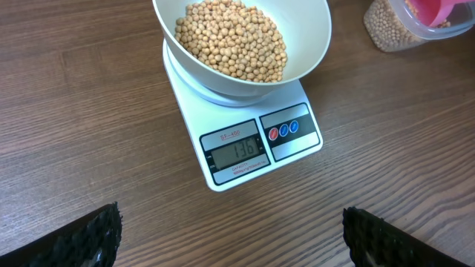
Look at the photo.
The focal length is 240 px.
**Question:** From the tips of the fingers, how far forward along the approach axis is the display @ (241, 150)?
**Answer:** 15.8 centimeters from the fingertips.

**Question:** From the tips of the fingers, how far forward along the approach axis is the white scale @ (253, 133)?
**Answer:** 17.2 centimeters from the fingertips.

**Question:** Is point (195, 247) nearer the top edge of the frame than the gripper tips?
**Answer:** No.

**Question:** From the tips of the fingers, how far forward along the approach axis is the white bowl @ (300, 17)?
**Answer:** 22.2 centimeters from the fingertips.

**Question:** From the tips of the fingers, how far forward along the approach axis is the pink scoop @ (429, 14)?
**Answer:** 31.6 centimeters from the fingertips.

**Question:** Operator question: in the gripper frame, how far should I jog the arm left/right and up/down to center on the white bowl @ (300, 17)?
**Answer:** To center the white bowl @ (300, 17) on the tool axis, the gripper moves 6.9 centimeters to the right and 7.2 centimeters up.

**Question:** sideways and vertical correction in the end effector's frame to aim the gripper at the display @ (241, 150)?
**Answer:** The alignment correction needed for the display @ (241, 150) in the gripper's own frame is 0.4 centimeters to the right and 6.0 centimeters down.

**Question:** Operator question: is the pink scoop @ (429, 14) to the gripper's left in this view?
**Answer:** no

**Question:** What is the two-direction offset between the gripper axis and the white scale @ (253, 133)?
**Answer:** It's 1.8 centimeters to the right and 4.6 centimeters down.

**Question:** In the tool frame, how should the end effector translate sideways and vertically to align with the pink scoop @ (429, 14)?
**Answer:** The alignment correction needed for the pink scoop @ (429, 14) in the tool frame is 27.7 centimeters to the right and 7.6 centimeters up.

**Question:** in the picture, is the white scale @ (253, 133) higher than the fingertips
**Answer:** Yes.

